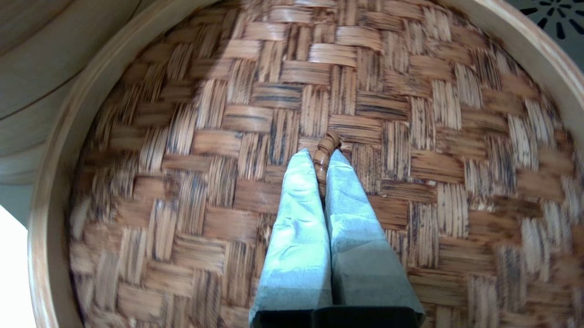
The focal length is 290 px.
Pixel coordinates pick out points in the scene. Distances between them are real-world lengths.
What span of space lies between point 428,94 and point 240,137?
107 mm

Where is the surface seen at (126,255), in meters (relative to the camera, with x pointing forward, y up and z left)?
(0.147, -0.046, 0.084)

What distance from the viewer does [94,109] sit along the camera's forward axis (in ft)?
0.551

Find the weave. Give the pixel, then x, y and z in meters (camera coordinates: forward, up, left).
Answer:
[411, 137], at (0.157, 0.015, -0.063)

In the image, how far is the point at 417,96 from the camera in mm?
164

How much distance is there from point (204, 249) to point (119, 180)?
61mm

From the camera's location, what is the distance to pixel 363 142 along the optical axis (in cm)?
15.8

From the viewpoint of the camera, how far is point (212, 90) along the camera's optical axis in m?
0.170

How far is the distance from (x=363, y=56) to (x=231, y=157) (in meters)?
0.096

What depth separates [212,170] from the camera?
156 mm

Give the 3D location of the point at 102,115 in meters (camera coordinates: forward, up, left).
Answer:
(0.169, 0.029, 0.110)

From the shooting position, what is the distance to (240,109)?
0.166m

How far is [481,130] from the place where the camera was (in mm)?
157

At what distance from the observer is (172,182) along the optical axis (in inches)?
6.13

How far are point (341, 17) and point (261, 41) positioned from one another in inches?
1.99
